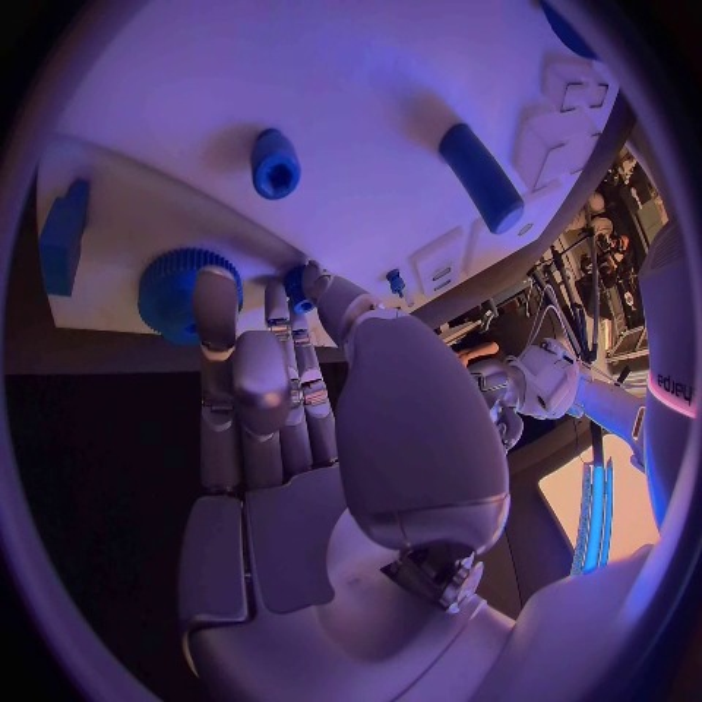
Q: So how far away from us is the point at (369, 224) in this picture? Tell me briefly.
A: Depth: 10.1 cm.
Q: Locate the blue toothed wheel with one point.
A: (174, 288)
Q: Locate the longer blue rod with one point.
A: (481, 177)
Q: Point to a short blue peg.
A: (274, 163)
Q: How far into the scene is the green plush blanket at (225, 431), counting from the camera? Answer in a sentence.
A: The camera can't see the green plush blanket from here.
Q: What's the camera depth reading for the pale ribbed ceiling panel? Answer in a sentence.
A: This image doesn't seem to have a pale ribbed ceiling panel in it.
